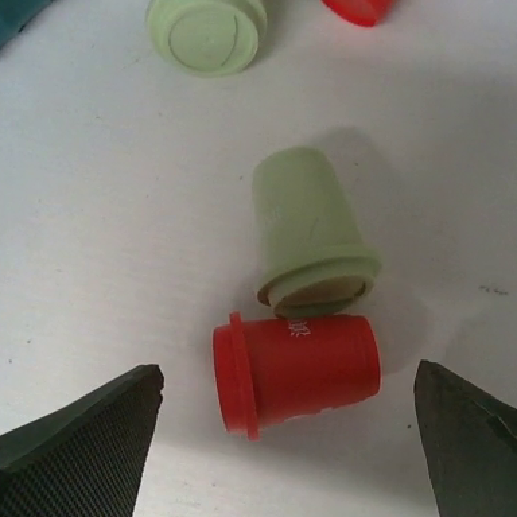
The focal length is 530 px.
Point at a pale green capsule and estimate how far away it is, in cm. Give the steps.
Location: (311, 238)
Opposite edges: (258, 234), (359, 229)
Size in the image = sqrt((359 - 258)**2 + (234 - 229)**2) = 101 px
True size ~ 2.8 cm
Depth = focal length * true size / size in the image = 530 * 2.8 / 101 = 14.7 cm
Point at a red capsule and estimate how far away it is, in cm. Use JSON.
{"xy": [298, 373], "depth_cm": 14.1}
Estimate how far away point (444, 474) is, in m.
0.12
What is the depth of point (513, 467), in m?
0.08
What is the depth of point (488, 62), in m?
0.17
